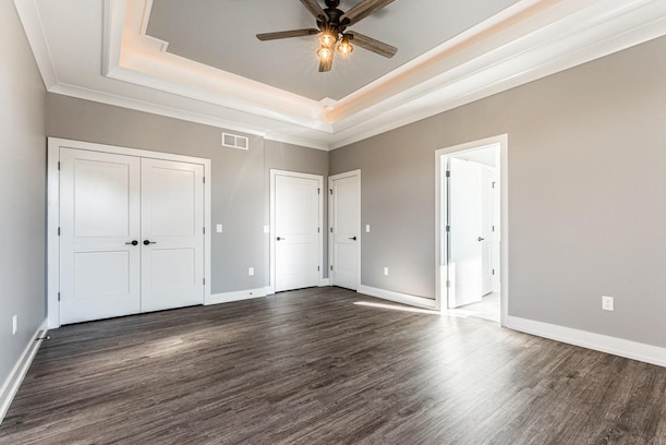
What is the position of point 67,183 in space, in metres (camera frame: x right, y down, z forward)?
(-3.01, -0.44, 3.57)

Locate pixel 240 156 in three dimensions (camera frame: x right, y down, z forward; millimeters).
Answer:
(-1441, -1026, 4874)

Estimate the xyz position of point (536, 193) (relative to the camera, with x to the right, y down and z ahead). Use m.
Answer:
(2.09, -0.30, 3.15)

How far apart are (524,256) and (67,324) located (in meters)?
5.11

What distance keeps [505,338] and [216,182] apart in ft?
13.7

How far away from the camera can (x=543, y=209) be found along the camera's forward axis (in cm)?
310

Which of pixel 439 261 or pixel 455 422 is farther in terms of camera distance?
pixel 439 261

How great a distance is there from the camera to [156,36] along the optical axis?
10.1 feet

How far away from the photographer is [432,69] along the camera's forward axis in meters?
3.42

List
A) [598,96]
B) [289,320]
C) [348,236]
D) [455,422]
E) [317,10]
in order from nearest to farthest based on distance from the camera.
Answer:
[455,422]
[317,10]
[598,96]
[289,320]
[348,236]

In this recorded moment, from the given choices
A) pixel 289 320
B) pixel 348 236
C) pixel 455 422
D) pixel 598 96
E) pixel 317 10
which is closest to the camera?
pixel 455 422

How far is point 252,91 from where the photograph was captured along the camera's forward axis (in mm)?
4260

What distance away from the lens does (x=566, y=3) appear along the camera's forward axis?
2.40 m

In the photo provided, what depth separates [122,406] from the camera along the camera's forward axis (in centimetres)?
197

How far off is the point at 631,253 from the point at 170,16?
4.46 meters

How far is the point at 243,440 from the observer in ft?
5.38

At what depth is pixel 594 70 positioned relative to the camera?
279 centimetres

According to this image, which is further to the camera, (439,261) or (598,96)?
(439,261)

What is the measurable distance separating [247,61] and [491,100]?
110 inches

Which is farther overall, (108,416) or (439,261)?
(439,261)

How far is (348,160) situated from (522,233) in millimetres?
3122

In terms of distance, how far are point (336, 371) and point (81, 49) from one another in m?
3.60

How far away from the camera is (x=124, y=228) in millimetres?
3908
